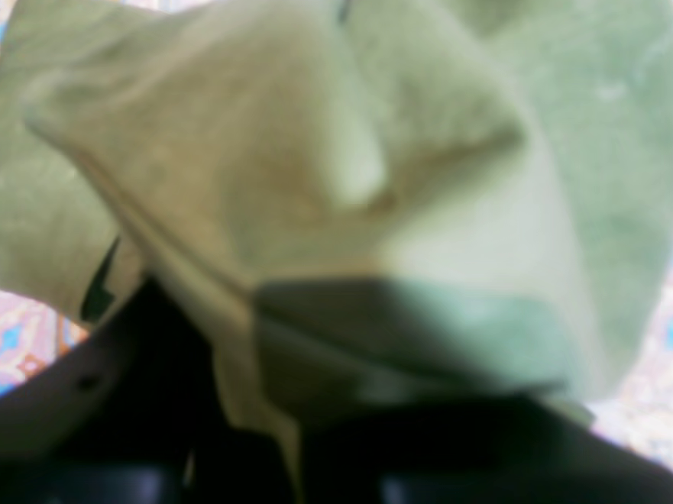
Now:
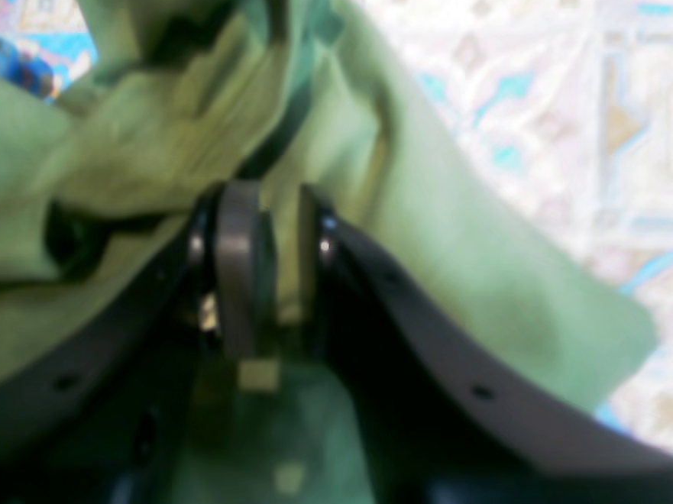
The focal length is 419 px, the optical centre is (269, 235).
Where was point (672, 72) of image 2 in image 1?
out of view
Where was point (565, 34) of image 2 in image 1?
out of view
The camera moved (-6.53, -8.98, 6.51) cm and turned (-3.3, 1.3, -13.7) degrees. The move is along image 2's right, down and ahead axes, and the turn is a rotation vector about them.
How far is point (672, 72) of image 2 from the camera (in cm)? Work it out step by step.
Same point in image 1: out of view, so can't triangulate
Depth ≈ 14.9 cm
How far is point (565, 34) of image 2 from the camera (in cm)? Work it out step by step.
Same point in image 1: out of view, so can't triangulate
Depth ≈ 15.7 cm
